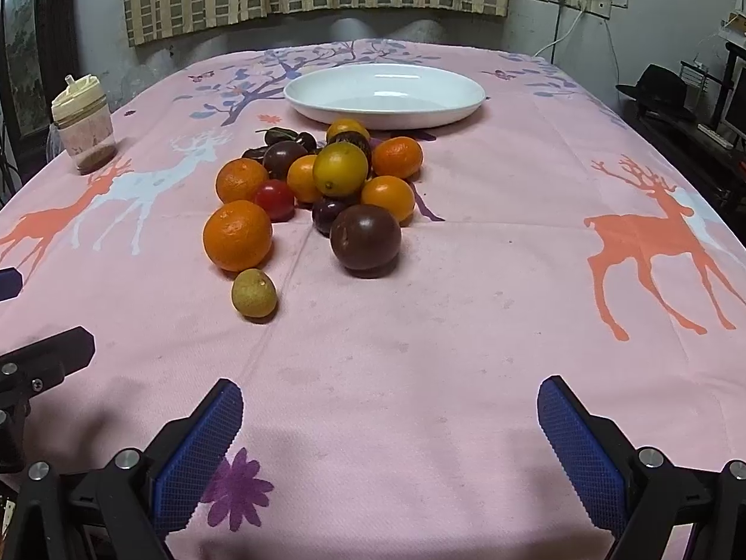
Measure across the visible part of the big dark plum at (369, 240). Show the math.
True span ≈ 4.1 cm
Edge pixels: (329, 238), (401, 243)
Apparent span = √((401 − 329)² + (243 − 238)²) = 72 px
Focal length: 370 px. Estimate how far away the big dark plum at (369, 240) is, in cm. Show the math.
Depth = focal length × true span / apparent span = 370 × 4.1 / 72 = 21.1 cm
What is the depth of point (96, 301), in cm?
19.3
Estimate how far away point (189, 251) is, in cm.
23.3
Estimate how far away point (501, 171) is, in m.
0.32
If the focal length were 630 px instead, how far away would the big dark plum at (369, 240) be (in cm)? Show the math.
Depth = focal length × true span / apparent span = 630 × 4.1 / 72 = 35.9 cm
